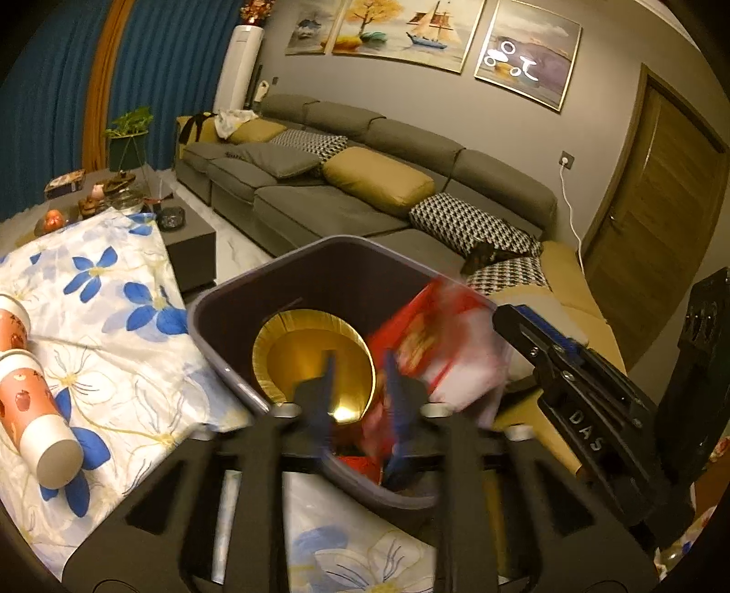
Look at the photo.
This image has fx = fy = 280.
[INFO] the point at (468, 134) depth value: 151 centimeters.
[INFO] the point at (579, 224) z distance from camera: 129 centimeters.
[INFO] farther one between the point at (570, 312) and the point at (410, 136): The point at (410, 136).
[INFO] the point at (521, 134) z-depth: 132 centimeters.
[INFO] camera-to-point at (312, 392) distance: 9 centimeters.
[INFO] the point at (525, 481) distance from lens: 5 centimeters.
